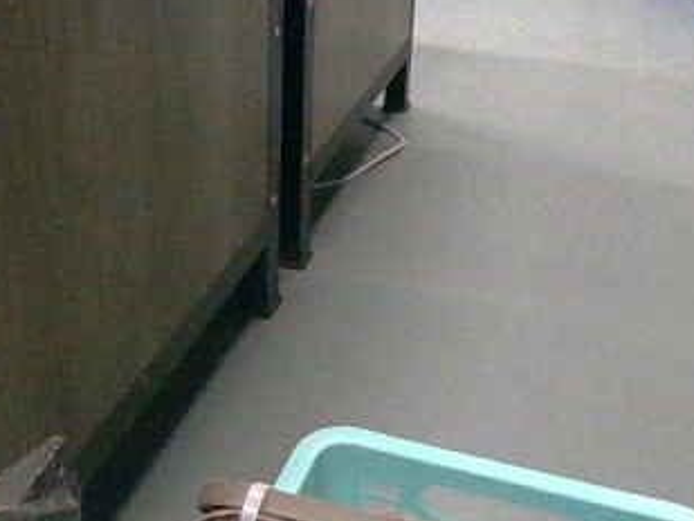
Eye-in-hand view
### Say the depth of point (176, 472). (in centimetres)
approx. 85.4 centimeters

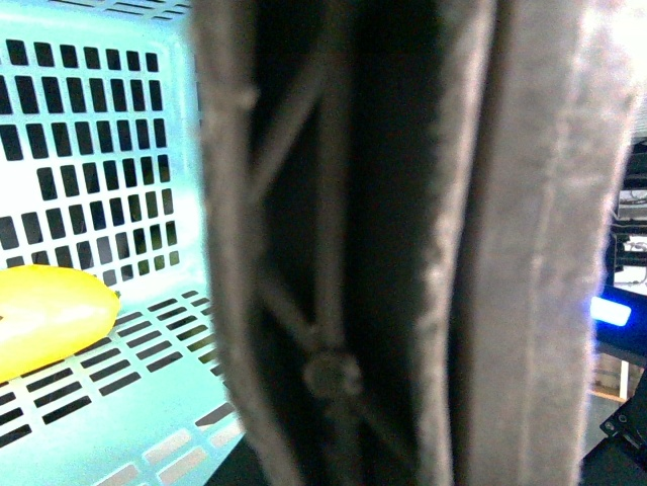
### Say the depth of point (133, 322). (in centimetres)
approx. 30.8 centimeters

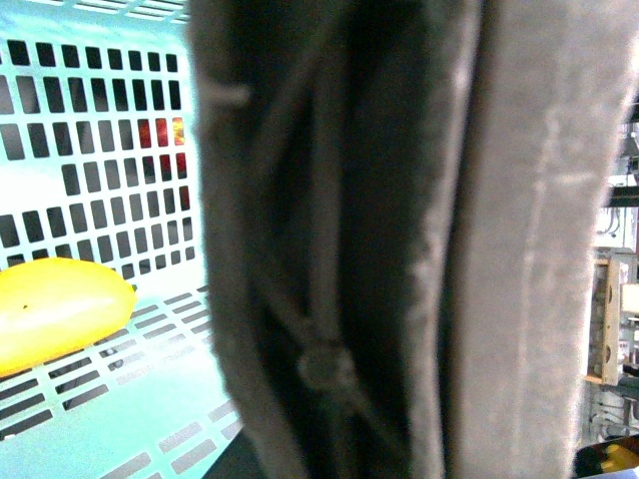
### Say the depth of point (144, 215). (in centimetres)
approx. 30.8 centimeters

